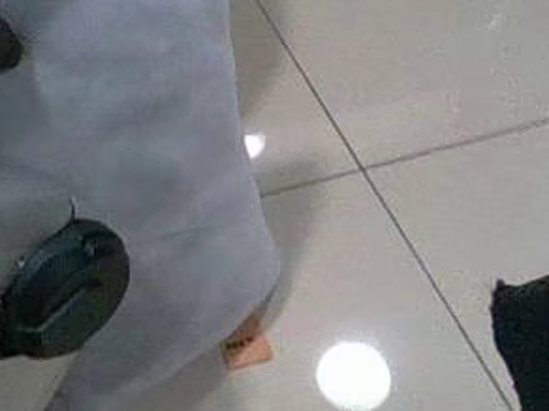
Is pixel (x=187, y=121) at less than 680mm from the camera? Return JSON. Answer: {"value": true}
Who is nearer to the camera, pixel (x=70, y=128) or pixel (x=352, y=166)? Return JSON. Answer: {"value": "pixel (x=70, y=128)"}
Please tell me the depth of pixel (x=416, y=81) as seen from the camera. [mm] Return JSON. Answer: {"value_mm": 955}
